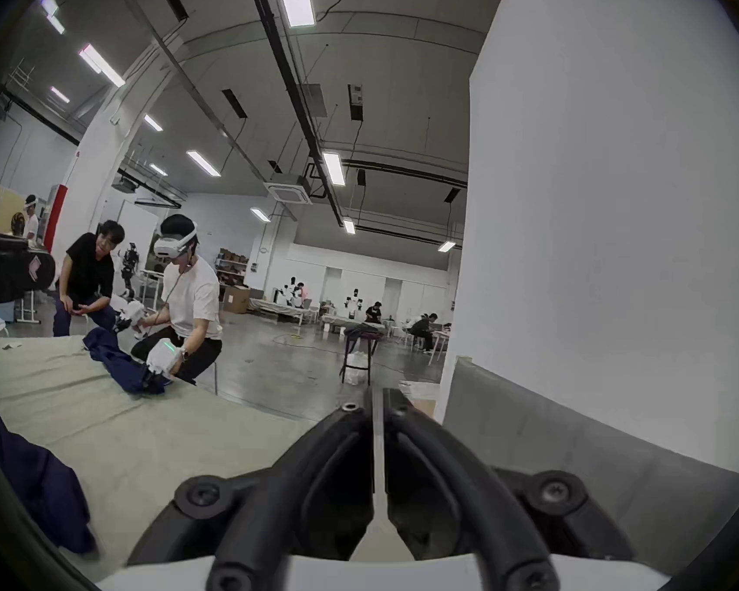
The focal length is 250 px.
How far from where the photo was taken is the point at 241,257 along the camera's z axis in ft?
30.693

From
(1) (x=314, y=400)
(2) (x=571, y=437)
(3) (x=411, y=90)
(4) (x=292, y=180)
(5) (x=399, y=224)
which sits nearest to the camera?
(2) (x=571, y=437)

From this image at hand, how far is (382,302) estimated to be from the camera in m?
9.186

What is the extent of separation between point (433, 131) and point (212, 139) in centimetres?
689.2

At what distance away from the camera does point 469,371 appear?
78.2 cm

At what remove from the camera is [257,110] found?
4.873m

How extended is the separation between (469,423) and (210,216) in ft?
39.745

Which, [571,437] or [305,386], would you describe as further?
[305,386]

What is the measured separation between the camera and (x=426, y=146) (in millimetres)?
5612

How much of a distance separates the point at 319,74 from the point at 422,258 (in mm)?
7084

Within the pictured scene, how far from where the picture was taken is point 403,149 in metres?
5.951

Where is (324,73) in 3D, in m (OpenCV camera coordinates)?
(-0.996, -4.531, 3.681)

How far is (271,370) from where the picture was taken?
2876mm

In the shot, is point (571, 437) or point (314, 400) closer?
point (571, 437)

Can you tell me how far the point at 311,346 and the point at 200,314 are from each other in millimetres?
4090

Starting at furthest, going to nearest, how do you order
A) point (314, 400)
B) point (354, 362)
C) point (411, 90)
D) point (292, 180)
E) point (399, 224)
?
1. point (399, 224)
2. point (292, 180)
3. point (411, 90)
4. point (354, 362)
5. point (314, 400)

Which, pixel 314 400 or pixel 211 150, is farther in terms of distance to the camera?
pixel 211 150

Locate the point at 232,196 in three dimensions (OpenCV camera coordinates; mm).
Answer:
(-6157, -4339, 9426)

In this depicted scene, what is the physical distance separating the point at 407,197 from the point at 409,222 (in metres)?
1.412

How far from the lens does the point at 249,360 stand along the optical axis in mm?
3031

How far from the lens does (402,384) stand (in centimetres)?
329.2

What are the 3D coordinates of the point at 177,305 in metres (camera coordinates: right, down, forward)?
(-1.095, 0.068, 1.144)

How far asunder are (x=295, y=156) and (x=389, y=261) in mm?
5049
